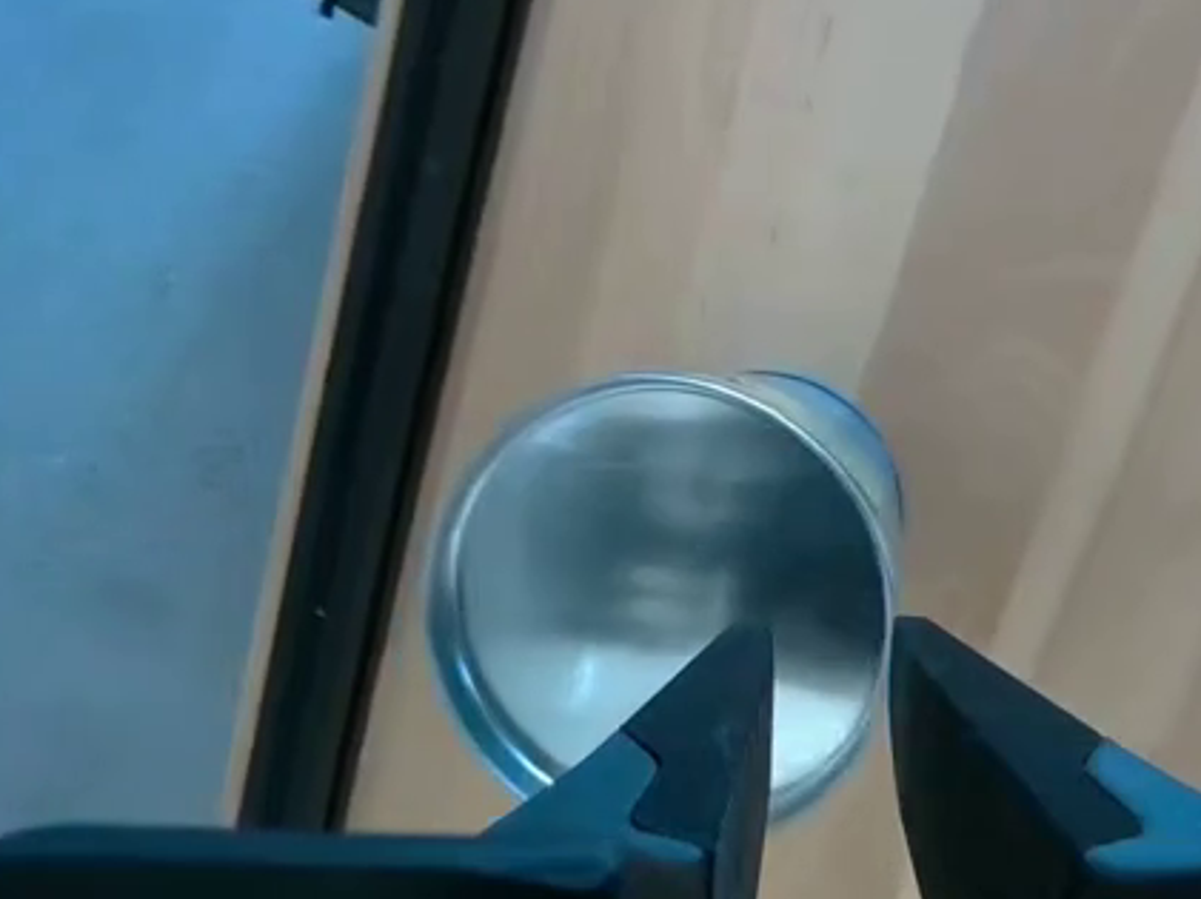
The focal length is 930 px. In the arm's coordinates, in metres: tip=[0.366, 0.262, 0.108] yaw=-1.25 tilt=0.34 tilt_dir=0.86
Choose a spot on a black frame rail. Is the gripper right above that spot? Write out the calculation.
Black frame rail: pixel (406, 400)
Spot straight below the gripper: (839, 625)
Gap right in the picture ~ -0.110 m
Gap up in the picture ~ 0.037 m
Picture right, in the arm's axes = (cos(yaw), sin(yaw)) = (cos(-1.25), sin(-1.25)) = (0.315, -0.949)
Picture up, in the arm's axes = (-sin(yaw), cos(yaw)) = (0.949, 0.315)
Move = gap right * picture right + gap up * picture up = -0.110 * (0.315, -0.949) + 0.037 * (0.949, 0.315) = (0.000, 0.116) m
Goal = tip + move = (0.366, 0.262) + (0.000, 0.116) = (0.366, 0.378) m
Length of the move = sqrt(0.000**2 + 0.116**2) = 0.116 m
Lined up (within 0.02 m)? 0.116 >= 0.02, so no
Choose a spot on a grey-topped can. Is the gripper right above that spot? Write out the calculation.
Grey-topped can: pixel (666, 635)
Spot straight below the gripper: (839, 625)
Gap right in the picture ~ -0.026 m
Gap up in the picture ~ -0.002 m
Picture right, in the arm's axes = (cos(yaw), sin(yaw)) = (cos(-1.25), sin(-1.25)) = (0.315, -0.949)
Picture up, in the arm's axes = (-sin(yaw), cos(yaw)) = (0.949, 0.315)
Move = gap right * picture right + gap up * picture up = -0.026 * (0.315, -0.949) + (-0.002) * (0.949, 0.315) = (-0.010, 0.024) m
Goal = tip + move = (0.366, 0.262) + (-0.010, 0.024) = (0.356, 0.286) m
Length of the move = sqrt((-0.010)**2 + 0.024**2) = 0.026 m
Lined up (within 0.02 m)? 0.026 >= 0.02, so no
